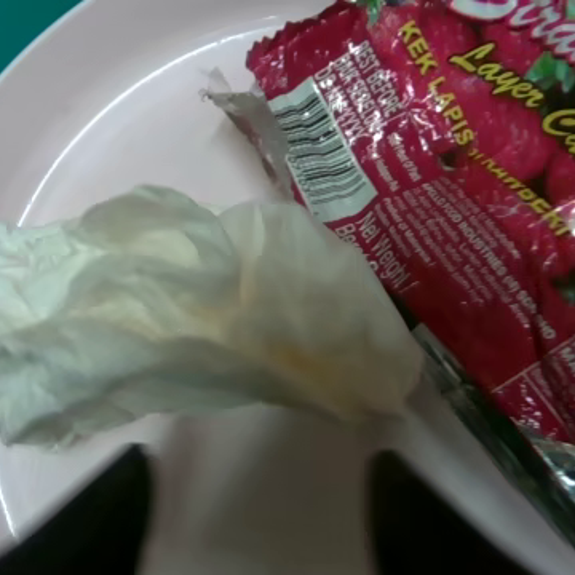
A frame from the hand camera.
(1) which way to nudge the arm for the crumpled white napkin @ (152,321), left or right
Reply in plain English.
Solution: To reach the crumpled white napkin @ (152,321), the hand has to go left.
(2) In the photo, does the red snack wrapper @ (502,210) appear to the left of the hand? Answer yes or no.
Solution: No
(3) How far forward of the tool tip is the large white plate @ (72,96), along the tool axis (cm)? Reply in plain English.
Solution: The axial distance from the jaws to the large white plate @ (72,96) is 5.9 centimeters.
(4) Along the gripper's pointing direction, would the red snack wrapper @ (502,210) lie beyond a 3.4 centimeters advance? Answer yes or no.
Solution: No
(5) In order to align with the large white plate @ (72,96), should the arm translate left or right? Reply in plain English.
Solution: The large white plate @ (72,96) lies to the gripper's left.
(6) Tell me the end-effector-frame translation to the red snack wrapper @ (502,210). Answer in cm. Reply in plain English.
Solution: The TCP reaches the red snack wrapper @ (502,210) after a tool-frame translation of 4.3 centimeters right, 4.5 centimeters up and 1.7 centimeters forward.
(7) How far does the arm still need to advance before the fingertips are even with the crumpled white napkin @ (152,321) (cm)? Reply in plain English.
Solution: The along-axis distance from the fingertips to the crumpled white napkin @ (152,321) works out to 2.0 centimeters.
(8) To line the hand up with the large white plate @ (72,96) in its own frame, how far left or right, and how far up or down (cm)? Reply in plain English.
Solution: To line the gripper up with the large white plate @ (72,96) in its own frame, it should move 4.4 centimeters left and 5.9 centimeters up.
